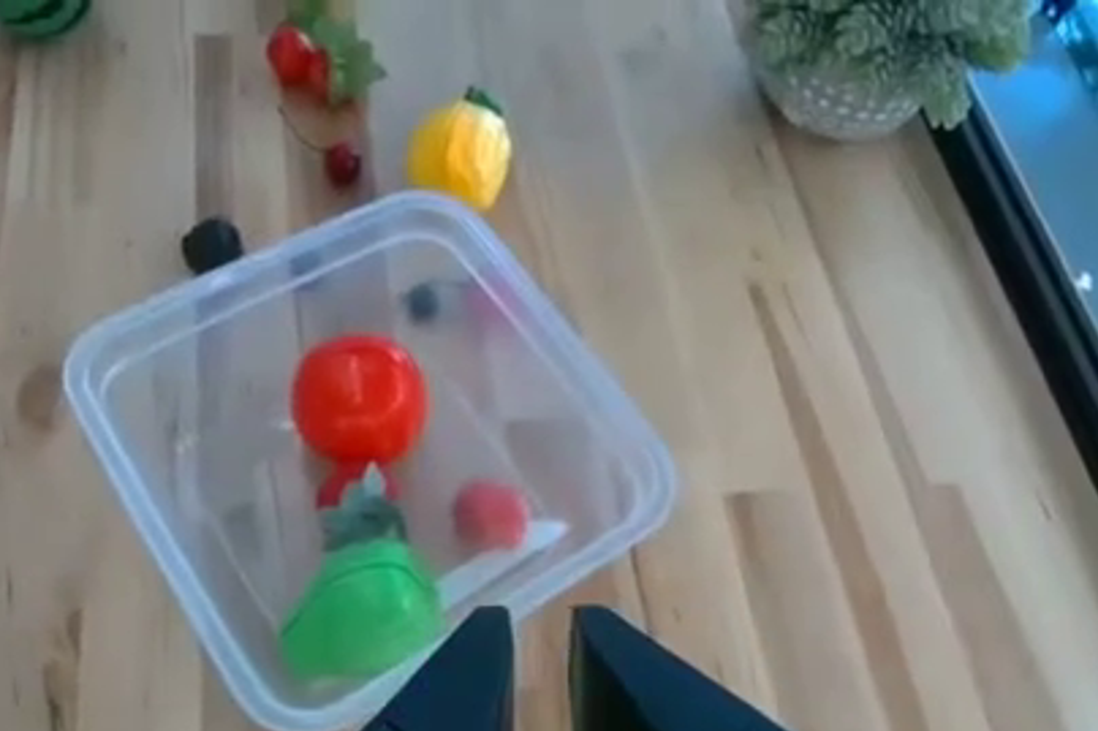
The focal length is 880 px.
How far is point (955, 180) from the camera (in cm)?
48.5
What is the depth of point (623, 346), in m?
0.415
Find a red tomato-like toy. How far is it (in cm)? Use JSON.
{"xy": [357, 395], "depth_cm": 33.8}
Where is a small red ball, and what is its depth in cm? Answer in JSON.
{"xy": [487, 512], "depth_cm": 36.9}
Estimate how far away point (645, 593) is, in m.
0.366
